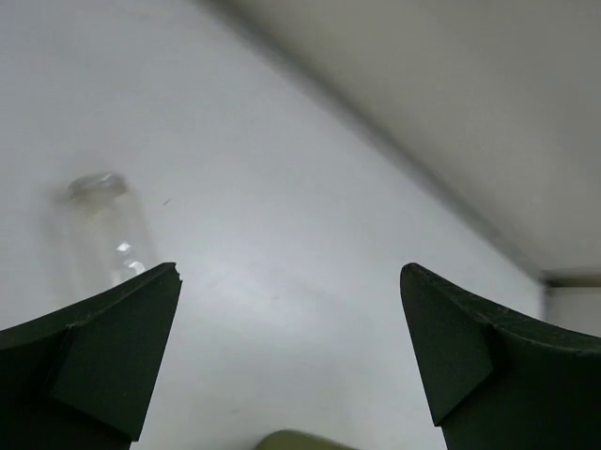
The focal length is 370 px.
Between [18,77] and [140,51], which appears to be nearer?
[18,77]

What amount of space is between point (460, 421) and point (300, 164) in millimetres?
499

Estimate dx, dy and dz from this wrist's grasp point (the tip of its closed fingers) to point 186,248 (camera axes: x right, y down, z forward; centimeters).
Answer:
(-13.7, 0.7, 29.9)

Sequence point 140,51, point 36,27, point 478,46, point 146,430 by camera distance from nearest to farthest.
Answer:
point 146,430, point 36,27, point 140,51, point 478,46

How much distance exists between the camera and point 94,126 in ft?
1.385

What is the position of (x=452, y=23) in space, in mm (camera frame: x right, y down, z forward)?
(202, -281, 494)

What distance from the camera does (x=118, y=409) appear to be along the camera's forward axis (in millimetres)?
101

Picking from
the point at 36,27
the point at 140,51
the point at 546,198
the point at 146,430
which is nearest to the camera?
the point at 146,430

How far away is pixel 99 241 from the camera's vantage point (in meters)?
0.399

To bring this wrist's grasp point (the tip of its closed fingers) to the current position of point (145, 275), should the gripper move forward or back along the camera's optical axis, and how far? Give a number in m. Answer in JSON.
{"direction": "back", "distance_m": 0.021}

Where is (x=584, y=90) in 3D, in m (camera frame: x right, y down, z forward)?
(0.391, -0.194, 0.505)

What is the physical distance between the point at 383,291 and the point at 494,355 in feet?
1.765

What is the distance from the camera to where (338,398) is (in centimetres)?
51.5

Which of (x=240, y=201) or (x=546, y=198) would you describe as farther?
(x=546, y=198)

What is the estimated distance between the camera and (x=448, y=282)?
0.375 feet

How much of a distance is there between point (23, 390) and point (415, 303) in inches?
4.42

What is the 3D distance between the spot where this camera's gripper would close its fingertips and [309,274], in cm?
38.7

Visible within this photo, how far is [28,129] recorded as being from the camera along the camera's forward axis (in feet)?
1.267

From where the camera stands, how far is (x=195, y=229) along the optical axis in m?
0.459

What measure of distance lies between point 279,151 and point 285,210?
92 millimetres

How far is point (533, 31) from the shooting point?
465 mm

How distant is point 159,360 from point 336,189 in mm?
489

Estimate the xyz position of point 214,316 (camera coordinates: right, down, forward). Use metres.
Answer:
(-0.108, 0.105, 0.448)

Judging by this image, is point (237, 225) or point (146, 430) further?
point (237, 225)

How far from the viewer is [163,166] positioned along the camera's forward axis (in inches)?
17.92

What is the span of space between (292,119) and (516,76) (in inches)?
13.06

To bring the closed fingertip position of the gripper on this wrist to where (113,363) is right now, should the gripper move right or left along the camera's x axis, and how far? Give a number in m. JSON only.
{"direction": "left", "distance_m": 0.046}
